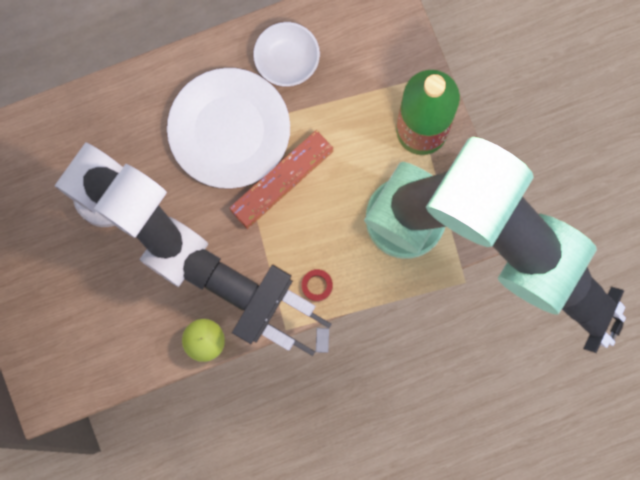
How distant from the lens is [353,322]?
343.9 centimetres

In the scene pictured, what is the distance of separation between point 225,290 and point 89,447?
3.002 ft

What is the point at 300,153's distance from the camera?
2593 mm

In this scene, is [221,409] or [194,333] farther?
[221,409]

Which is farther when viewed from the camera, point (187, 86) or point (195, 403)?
point (195, 403)

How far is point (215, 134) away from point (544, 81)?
113.3 cm

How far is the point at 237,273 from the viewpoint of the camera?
2.478 meters

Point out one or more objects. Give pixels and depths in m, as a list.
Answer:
- bowl (286,54): 2.650 m

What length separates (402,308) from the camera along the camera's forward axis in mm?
3443

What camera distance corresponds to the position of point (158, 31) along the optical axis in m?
3.072

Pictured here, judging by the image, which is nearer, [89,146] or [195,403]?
[89,146]

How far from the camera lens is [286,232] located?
8.561 feet

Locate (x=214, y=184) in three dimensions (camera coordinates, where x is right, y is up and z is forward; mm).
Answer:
(-176, 92, 2601)

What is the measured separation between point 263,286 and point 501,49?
1.273 meters

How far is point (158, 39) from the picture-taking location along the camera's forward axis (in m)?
3.122

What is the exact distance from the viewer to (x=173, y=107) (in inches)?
103.14

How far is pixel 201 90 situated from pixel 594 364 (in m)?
1.243

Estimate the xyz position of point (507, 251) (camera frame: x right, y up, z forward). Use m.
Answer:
(0.260, -0.016, 2.166)
